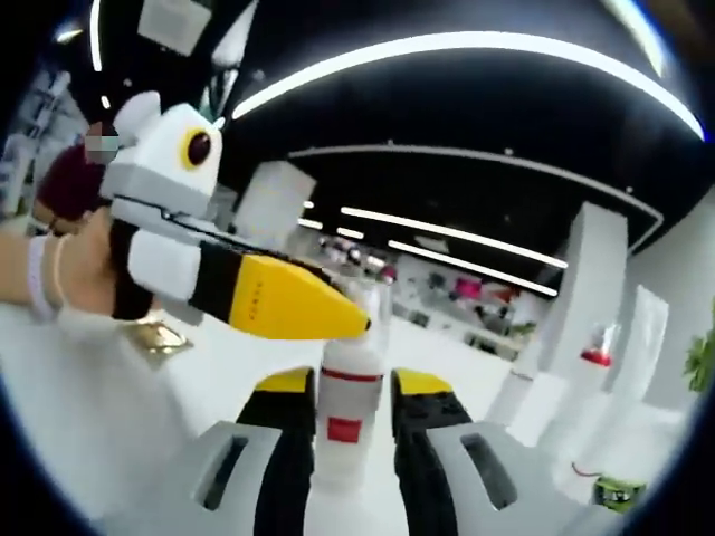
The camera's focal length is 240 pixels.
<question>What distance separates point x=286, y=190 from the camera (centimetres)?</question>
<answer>465.4 cm</answer>
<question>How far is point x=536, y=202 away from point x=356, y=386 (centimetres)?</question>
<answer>369.0 cm</answer>
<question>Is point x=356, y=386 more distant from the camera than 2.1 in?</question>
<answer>Yes</answer>
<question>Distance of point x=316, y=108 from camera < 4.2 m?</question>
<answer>Yes</answer>
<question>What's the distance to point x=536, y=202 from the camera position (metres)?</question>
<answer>2.553 m</answer>
